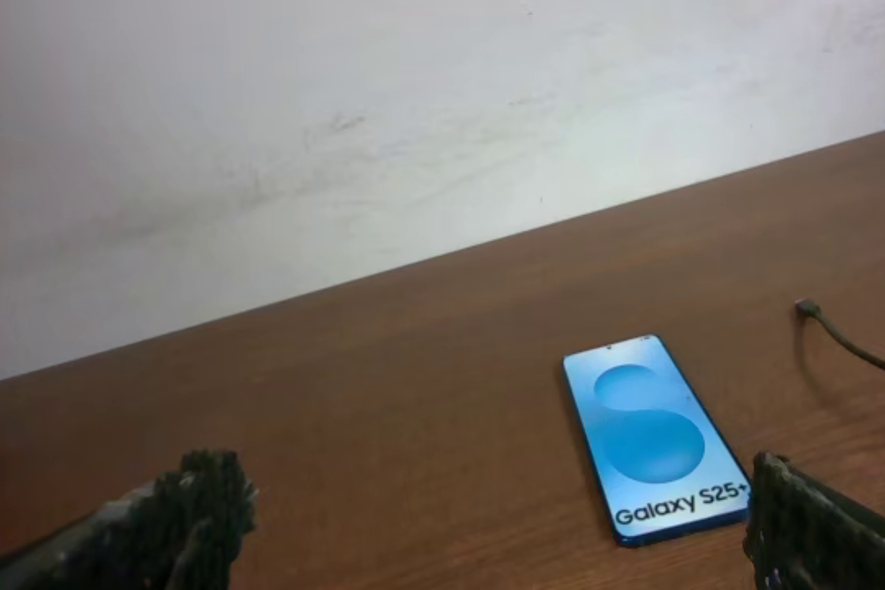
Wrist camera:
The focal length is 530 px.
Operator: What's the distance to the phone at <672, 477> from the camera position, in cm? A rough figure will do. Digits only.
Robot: 29
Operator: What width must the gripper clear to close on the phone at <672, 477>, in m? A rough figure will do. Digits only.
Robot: 0.07
